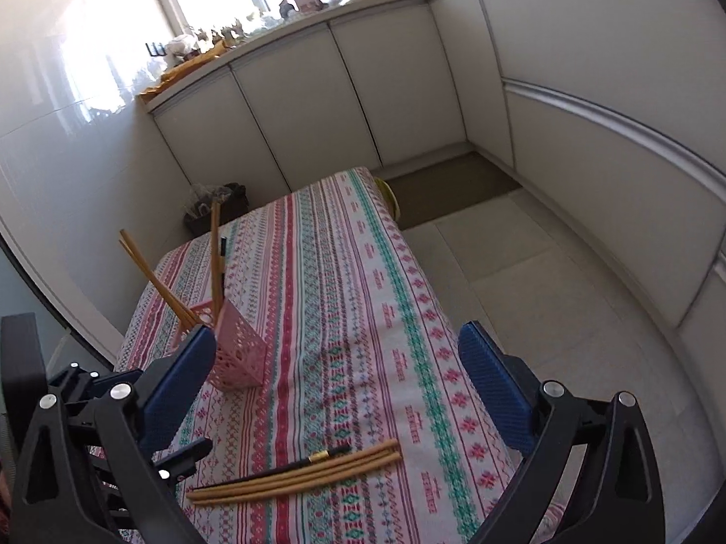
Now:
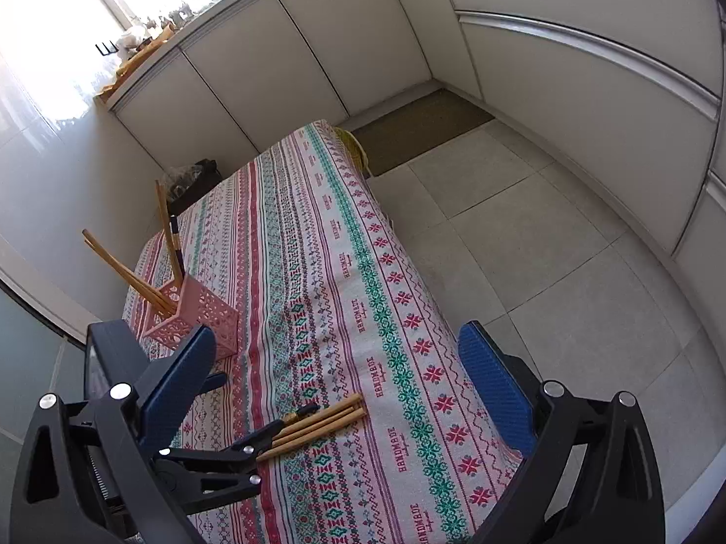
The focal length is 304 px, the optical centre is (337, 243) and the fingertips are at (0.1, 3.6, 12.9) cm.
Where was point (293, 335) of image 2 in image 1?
[329, 376]
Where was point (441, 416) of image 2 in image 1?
[474, 463]
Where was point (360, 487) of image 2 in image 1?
[388, 526]
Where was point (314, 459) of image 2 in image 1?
[341, 498]
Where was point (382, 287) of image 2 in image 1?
[424, 341]
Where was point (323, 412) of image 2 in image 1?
[356, 453]
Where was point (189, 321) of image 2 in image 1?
[225, 347]
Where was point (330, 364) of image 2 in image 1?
[366, 409]
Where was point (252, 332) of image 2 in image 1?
[282, 367]
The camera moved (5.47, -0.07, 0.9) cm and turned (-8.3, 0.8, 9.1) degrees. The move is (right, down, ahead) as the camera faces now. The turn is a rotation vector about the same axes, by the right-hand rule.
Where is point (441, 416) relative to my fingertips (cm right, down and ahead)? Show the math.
Match in image 1: (474, 463)
Lens distortion: too large to triangulate
Estimated depth ≈ 19.6 cm
Right of the camera ≈ 8.0 cm
Down from the camera ≈ 13.4 cm
From the fingertips = (right, down, depth) - fingertips = (8.0, 13.4, 19.6) - (0.1, 3.6, 12.9) = (7.9, 9.8, 6.7) cm
Would closing now pinch that exact spot? no
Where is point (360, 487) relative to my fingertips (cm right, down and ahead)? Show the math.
Match in image 1: (388, 526)
Lens distortion: too large to triangulate
Estimated depth ≈ 18.5 cm
Right of the camera ≈ 1.8 cm
Down from the camera ≈ 19.7 cm
From the fingertips = (right, down, depth) - fingertips = (1.8, 19.7, 18.5) - (0.1, 3.6, 12.9) = (1.7, 16.1, 5.6) cm
Would closing now pinch that exact spot? no
